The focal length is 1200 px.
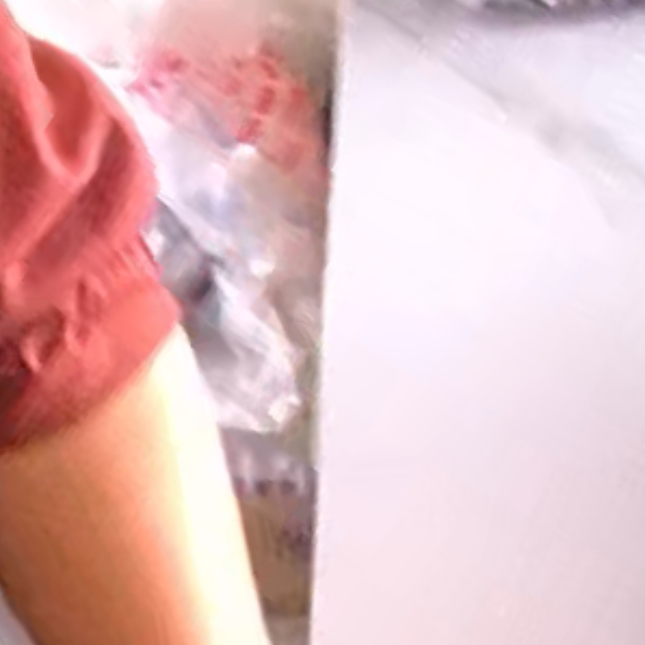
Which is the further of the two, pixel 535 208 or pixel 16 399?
pixel 535 208

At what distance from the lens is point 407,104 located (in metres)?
0.660

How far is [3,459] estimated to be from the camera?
12.85 inches

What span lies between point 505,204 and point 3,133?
388 mm

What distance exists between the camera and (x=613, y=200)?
1.943ft

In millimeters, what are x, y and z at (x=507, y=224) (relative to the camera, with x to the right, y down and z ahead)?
(99, -53, 636)

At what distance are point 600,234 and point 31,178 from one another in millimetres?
376

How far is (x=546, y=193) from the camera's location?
0.618m

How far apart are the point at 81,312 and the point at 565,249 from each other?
1.154ft

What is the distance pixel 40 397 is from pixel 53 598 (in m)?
0.056

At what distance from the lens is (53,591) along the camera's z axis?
331 millimetres

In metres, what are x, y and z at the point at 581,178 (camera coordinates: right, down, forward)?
(0.132, -0.074, 0.603)

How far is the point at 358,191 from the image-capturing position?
0.689 meters

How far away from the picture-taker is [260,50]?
44.44 inches

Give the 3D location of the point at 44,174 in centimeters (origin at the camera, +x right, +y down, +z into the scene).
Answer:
(-6.5, -3.5, 29.2)

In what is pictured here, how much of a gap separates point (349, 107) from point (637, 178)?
7.08 inches

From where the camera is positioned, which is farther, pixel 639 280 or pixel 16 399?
pixel 639 280

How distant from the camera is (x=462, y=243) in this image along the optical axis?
2.157ft

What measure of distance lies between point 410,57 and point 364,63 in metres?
0.028

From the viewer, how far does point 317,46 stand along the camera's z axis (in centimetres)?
109.7
